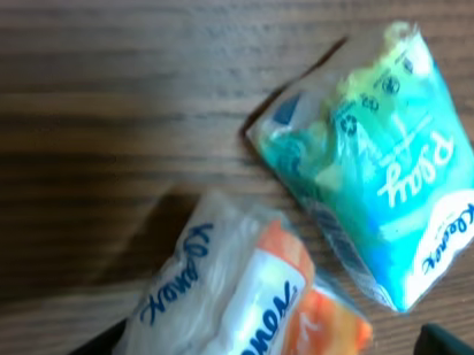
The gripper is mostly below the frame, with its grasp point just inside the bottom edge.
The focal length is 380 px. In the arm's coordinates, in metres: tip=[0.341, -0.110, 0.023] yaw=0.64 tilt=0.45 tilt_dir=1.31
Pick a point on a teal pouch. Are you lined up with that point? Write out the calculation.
Teal pouch: at (358, 137)
Where the gripper would land: (278, 339)
Offset right in the image ≈ 0.020 m
Offset up in the image ≈ 0.051 m
Image right, in the arm's axes = (cos(yaw), sin(yaw)) = (cos(0.64), sin(0.64)) = (0.802, 0.597)
Image up, in the arm's axes = (-sin(yaw), cos(yaw)) = (-0.597, 0.802)
Move = offset right × image right + offset up × image up = 0.020 × (0.802, 0.597) + 0.051 × (-0.597, 0.802) = (-0.014, 0.053) m
New position = tip + move = (0.341, -0.110) + (-0.014, 0.053) = (0.327, -0.057) m
Length of the move = √((-0.014)² + 0.053²) = 0.055 m
Lined up (within 0.02 m)? 0.055 ≥ 0.02, so no
